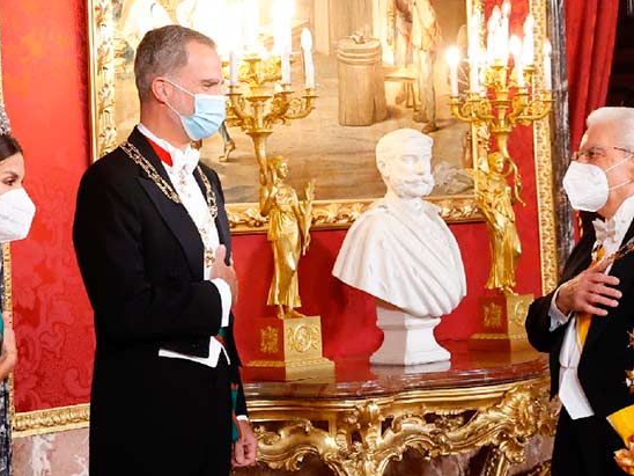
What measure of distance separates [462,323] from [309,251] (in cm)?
86

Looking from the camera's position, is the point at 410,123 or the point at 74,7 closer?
the point at 74,7

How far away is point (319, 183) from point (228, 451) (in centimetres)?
205

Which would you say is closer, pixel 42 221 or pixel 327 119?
pixel 42 221

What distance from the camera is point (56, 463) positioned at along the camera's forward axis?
4716 millimetres

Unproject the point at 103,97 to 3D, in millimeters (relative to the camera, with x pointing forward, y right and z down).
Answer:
(4856, -682, -447)

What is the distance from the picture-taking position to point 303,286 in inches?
219

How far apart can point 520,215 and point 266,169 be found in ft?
5.47

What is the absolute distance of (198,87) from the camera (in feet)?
12.1

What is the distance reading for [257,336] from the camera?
17.1ft

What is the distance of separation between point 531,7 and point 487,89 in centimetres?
89

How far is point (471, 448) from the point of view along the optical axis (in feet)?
16.6

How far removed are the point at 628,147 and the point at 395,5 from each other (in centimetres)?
233

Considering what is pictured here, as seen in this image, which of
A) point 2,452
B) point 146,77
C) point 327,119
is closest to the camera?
point 146,77

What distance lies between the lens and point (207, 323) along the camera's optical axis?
3.53 meters

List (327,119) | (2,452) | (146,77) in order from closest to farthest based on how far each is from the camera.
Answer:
(146,77) → (2,452) → (327,119)

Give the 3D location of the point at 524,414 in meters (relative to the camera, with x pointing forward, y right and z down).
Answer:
(5.13, 0.71, 0.60)

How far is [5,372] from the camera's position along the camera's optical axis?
11.7 ft

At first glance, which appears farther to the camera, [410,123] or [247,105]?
[410,123]

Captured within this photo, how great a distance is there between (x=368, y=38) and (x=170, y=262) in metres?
2.34

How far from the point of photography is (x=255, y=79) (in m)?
4.78

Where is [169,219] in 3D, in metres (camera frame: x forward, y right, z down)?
(3.61, -0.35, -0.04)

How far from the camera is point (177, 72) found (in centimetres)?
369
